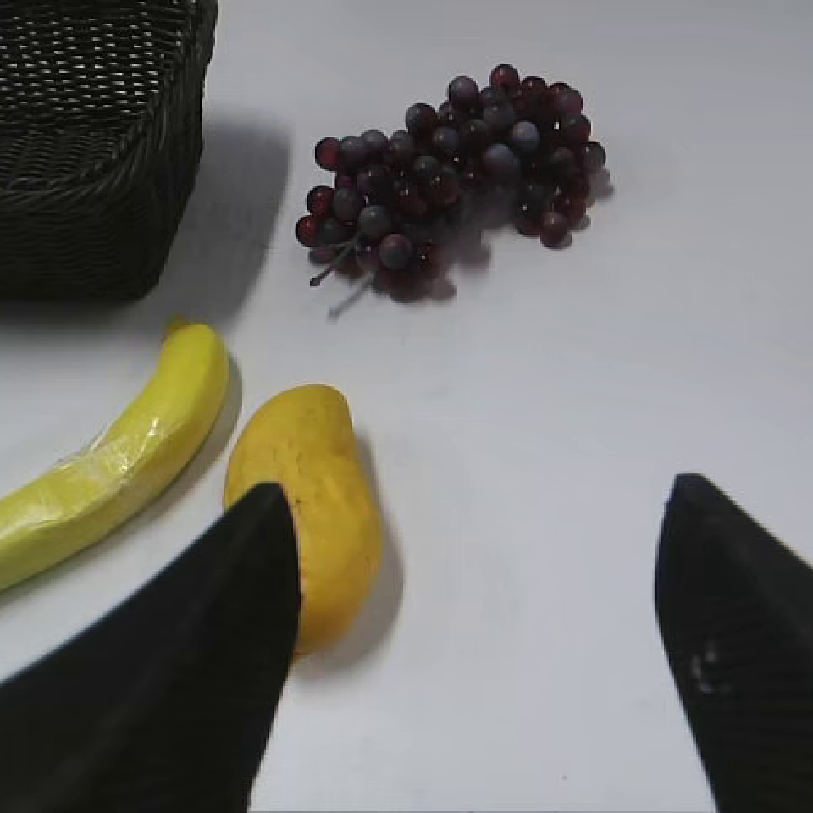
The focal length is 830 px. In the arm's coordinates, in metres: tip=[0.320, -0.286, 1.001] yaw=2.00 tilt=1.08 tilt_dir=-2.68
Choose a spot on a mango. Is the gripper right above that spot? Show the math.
Mango: pixel (312, 502)
Where the gripper would land: below the picture
Offset right in the picture ≈ -0.070 m
Offset up in the picture ≈ 0.098 m
Picture right, in the arm's axes = (cos(yaw), sin(yaw)) = (cos(2.00), sin(2.00)) = (-0.416, 0.909)
Picture up, in the arm's axes = (-sin(yaw), cos(yaw)) = (-0.909, -0.416)
Move = offset right · picture right + offset up · picture up = -0.070 · (-0.416, 0.909) + 0.098 · (-0.909, -0.416) = (-0.060, -0.104) m
Goal = tip + move = (0.320, -0.286) + (-0.060, -0.104) = (0.260, -0.390) m
Length of the move = √((-0.060)² + (-0.104)²) = 0.120 m
Lined up (within 0.02 m)? 0.120 ≥ 0.02, so no
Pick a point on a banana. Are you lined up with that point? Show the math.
Banana: pixel (87, 473)
Where the gripper would land: below the picture
Offset right in the picture ≈ -0.165 m
Offset up in the picture ≈ 0.122 m
Picture right, in the arm's axes = (cos(yaw), sin(yaw)) = (cos(2.00), sin(2.00)) = (-0.416, 0.909)
Picture up, in the arm's axes = (-sin(yaw), cos(yaw)) = (-0.909, -0.416)
Move = offset right · picture right + offset up · picture up = -0.165 · (-0.416, 0.909) + 0.122 · (-0.909, -0.416) = (-0.042, -0.201) m
Goal = tip + move = (0.320, -0.286) + (-0.042, -0.201) = (0.278, -0.487) m
Length of the move = √((-0.042)² + (-0.201)²) = 0.205 m
Lined up (within 0.02 m)? 0.205 ≥ 0.02, so no
